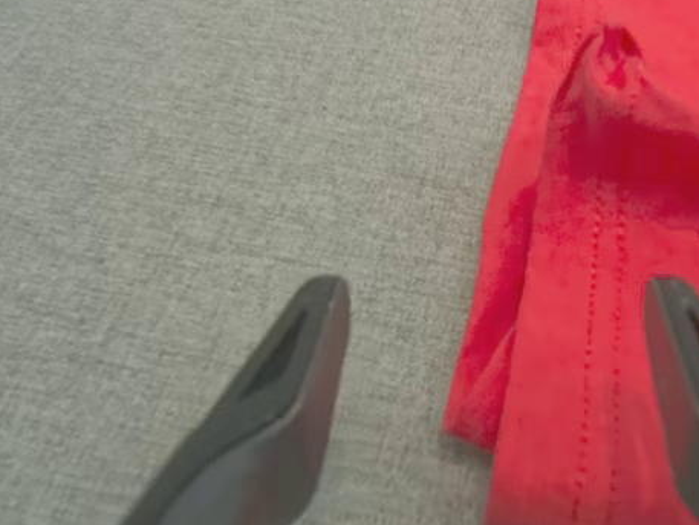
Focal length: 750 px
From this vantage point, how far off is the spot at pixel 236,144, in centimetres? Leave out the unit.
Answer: 17.5
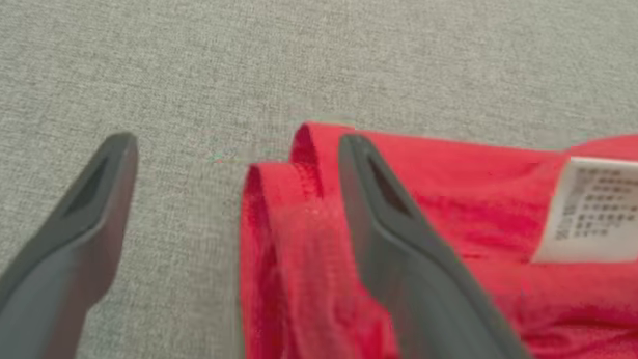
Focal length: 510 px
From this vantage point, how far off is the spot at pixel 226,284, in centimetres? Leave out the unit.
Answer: 14.6
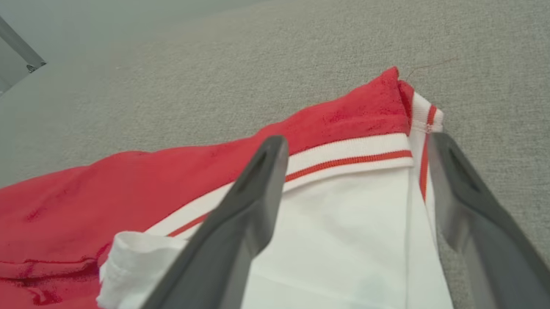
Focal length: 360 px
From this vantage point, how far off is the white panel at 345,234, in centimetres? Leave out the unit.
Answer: 16.3
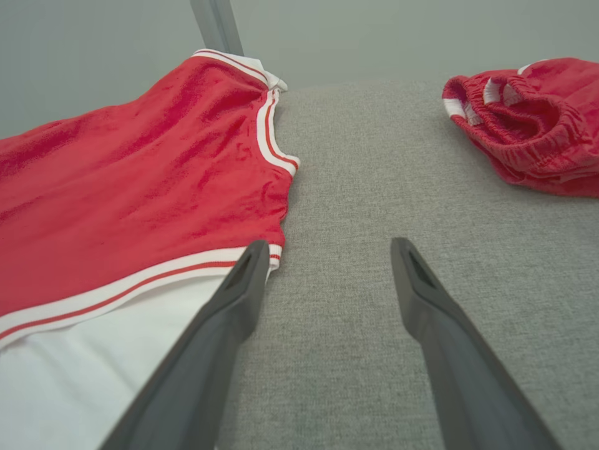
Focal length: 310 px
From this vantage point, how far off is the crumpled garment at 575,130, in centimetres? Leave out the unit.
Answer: 14.7
